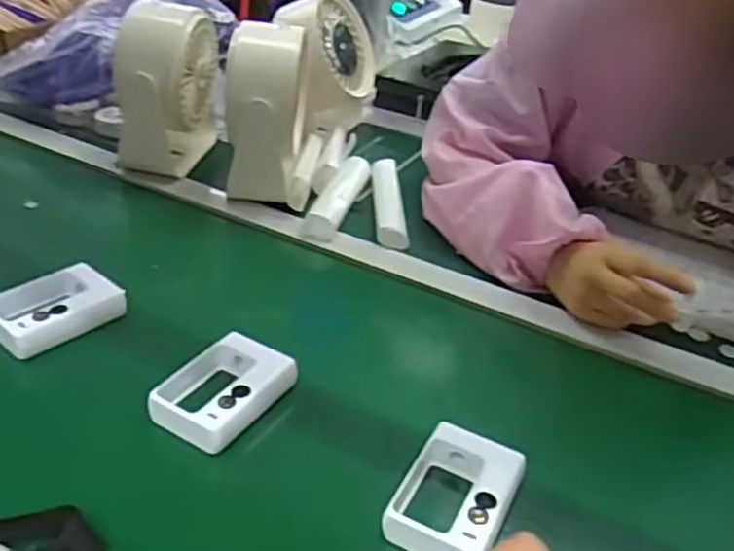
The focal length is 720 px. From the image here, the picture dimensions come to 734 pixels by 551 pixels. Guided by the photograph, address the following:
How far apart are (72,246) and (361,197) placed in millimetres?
328

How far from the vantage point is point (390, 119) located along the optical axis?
104.5 cm

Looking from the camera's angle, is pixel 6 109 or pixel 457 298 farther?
pixel 6 109

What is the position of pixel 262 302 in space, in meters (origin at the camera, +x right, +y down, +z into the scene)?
(-0.130, 0.033, 0.901)

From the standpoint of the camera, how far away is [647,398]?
61.0cm

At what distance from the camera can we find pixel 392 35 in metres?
1.19

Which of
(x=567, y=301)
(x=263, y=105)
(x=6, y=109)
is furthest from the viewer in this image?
(x=6, y=109)

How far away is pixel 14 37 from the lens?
942mm

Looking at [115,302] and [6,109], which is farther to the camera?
[6,109]

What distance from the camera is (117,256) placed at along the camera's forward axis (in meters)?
0.84

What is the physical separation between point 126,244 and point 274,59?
292 mm

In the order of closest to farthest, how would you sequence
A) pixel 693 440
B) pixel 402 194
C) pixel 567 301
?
pixel 693 440 < pixel 567 301 < pixel 402 194

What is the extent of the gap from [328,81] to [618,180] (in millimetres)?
359

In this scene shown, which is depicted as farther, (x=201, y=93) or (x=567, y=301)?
(x=201, y=93)

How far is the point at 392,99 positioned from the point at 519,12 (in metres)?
0.31

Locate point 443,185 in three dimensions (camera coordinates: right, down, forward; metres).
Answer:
(0.081, -0.095, 0.767)

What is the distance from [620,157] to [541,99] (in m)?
0.11

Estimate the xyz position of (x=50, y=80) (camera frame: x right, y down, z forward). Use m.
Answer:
(-0.391, -0.241, 0.893)

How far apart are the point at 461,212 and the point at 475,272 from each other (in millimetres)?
63

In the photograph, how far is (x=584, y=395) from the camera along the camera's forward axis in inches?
26.43

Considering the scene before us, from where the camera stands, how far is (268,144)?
74.3 centimetres

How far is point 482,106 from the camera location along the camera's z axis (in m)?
0.80

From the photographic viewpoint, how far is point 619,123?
31.15 inches
